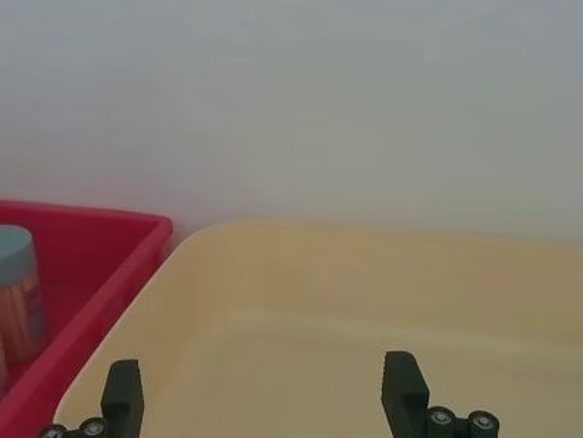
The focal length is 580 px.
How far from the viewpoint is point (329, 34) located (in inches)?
14.48

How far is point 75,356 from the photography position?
0.28 m

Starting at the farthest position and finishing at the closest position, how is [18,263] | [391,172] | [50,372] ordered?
1. [391,172]
2. [18,263]
3. [50,372]

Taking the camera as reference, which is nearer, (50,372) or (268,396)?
(50,372)

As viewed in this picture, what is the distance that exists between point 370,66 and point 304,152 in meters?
0.07

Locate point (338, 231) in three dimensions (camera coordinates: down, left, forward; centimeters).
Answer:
(0.9, -3.0, 39.1)

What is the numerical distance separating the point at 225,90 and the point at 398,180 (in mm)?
130

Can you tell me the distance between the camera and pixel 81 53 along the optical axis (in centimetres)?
38.1

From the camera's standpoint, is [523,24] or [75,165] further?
[75,165]

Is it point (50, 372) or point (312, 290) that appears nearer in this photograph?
point (50, 372)

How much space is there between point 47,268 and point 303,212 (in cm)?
20.1

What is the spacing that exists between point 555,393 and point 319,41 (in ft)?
0.83

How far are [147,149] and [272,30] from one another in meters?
0.12

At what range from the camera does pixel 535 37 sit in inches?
14.19

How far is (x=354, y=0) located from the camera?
1.181ft

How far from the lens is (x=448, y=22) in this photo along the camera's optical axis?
361 millimetres

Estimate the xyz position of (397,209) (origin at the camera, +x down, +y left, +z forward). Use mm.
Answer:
(-6, -71, 405)

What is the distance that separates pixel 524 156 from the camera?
0.39 metres

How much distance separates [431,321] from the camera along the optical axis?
15.53 inches

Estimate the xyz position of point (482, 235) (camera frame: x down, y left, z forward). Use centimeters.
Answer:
(1.2, -12.7, 40.4)

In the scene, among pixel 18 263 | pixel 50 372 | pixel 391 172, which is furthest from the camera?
pixel 391 172

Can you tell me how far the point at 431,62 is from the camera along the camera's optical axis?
37.0 centimetres

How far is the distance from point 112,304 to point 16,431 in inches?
4.04
